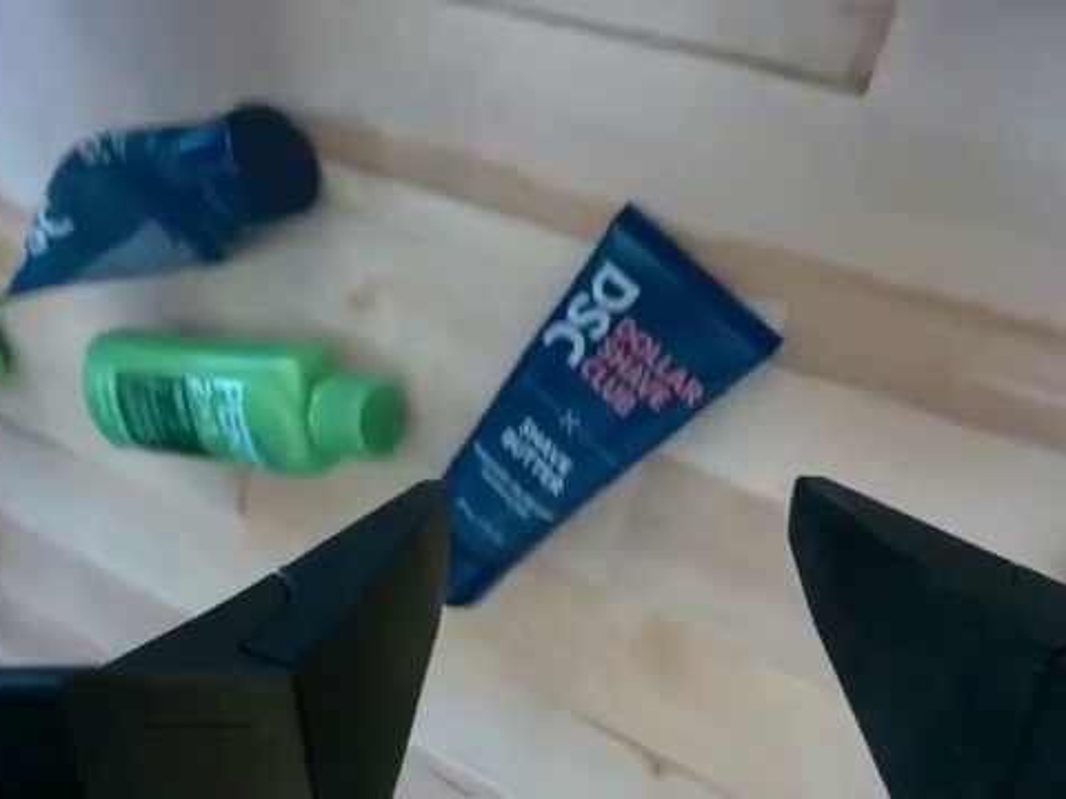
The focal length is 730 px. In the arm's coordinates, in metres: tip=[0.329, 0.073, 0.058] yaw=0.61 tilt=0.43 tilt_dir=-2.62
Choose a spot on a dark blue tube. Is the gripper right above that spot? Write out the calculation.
Dark blue tube: at (605, 400)
Where the gripper would land: (734, 396)
Offset right in the picture ~ -0.026 m
Offset up in the picture ~ -0.001 m
Picture right, in the arm's axes = (cos(yaw), sin(yaw)) = (cos(0.61), sin(0.61)) = (0.820, 0.573)
Picture up, in the arm's axes = (-sin(yaw), cos(yaw)) = (-0.573, 0.820)
Move = offset right * picture right + offset up * picture up = -0.026 * (0.820, 0.573) + (-0.001) * (-0.573, 0.820) = (-0.021, -0.016) m
Target = tip + move = (0.329, 0.073) + (-0.021, -0.016) = (0.308, 0.057) m
Distance to move = sqrt((-0.021)**2 + (-0.016)**2) = 0.026 m
Lined up (within 0.02 m)? 0.026 >= 0.02, so no
